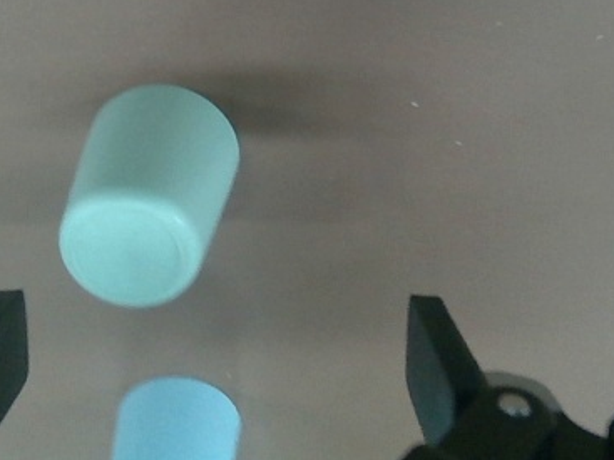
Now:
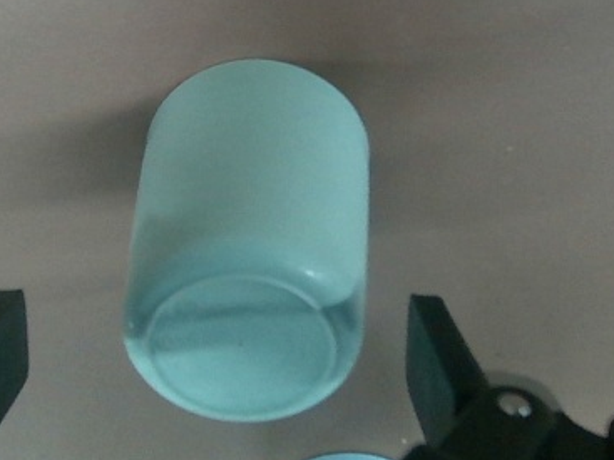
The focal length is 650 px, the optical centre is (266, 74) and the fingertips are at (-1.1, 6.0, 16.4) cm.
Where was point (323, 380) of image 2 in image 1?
[174, 284]
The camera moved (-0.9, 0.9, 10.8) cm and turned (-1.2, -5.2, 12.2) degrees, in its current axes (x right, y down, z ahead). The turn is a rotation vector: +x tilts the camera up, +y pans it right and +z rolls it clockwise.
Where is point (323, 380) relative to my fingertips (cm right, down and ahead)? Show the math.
Same point in image 1: (174, 284)
Lens distortion: small
With the camera's turn undone = (174, 284) rotated by (1.2, 5.2, -12.2) degrees = (278, 276)
Disparity in y = 276 - 380 = -104 px
Pixels from centre = 276 - 74 = 202 px
Depth = (focal length × move down - pixels from centre × move ahead) / disparity = (650 × 0.9 - 202 × 10.8) / (-104) = (585 - 2181.6) / (-104) = -1596.6 / (-104) = 15.4 cm
Right of the camera = (x - centre x) × depth / focal length = (323 - 266) × 15.4 / 650 = 1.4 cm
Down from the camera = (y - centre y) × depth / focal length = (380 - 74) × 15.4 / 650 = 7.2 cm
From the fingertips = (right, down, depth) - fingertips = (1.4, 7.2, 15.4) - (-1.1, 6.0, 16.4) = (2.5, 1.2, -1.0) cm
Would the fingertips close on that exact spot? maybe
